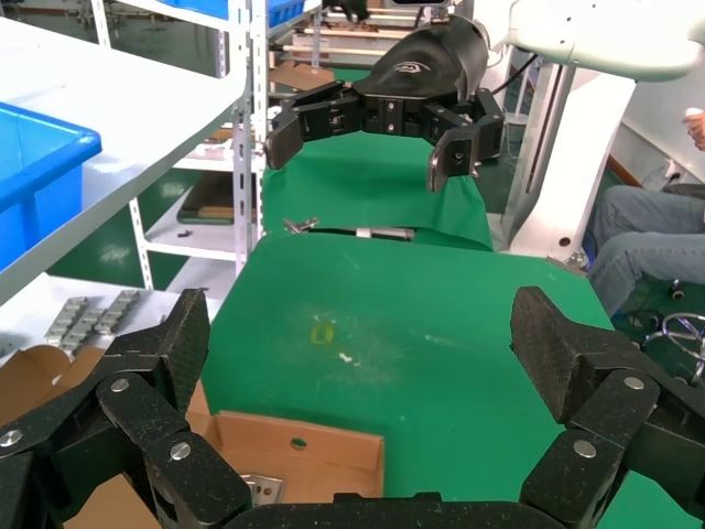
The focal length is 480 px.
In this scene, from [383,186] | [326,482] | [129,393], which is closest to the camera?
[129,393]

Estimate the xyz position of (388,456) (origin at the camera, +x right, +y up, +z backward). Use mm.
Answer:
(38, -207, -515)

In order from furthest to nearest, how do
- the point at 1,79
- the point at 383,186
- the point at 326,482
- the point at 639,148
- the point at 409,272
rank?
the point at 639,148
the point at 383,186
the point at 409,272
the point at 1,79
the point at 326,482

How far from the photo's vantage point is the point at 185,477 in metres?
0.08

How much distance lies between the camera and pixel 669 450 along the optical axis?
0.10 meters

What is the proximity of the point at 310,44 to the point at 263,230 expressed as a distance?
1.44 metres

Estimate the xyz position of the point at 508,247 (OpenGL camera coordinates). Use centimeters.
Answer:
(63.4, 6.9, -199.3)

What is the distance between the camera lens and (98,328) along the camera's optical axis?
29.94 inches

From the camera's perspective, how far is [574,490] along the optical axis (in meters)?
0.08

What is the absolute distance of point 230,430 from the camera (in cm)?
49.0

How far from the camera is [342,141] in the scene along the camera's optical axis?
54.64 inches

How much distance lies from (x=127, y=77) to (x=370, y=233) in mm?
906

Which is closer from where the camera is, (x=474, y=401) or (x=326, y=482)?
(x=326, y=482)

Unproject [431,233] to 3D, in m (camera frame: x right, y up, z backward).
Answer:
(0.226, 0.091, -1.403)

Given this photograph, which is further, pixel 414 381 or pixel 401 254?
pixel 401 254

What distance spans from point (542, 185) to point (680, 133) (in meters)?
1.61

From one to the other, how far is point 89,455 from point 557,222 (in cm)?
198.3

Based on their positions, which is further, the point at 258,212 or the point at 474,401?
the point at 258,212

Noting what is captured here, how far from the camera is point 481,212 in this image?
1283 mm

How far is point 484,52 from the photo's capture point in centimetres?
39.1

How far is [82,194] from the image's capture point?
392 mm

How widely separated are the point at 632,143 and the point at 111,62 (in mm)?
3458

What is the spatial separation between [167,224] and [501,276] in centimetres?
126.0
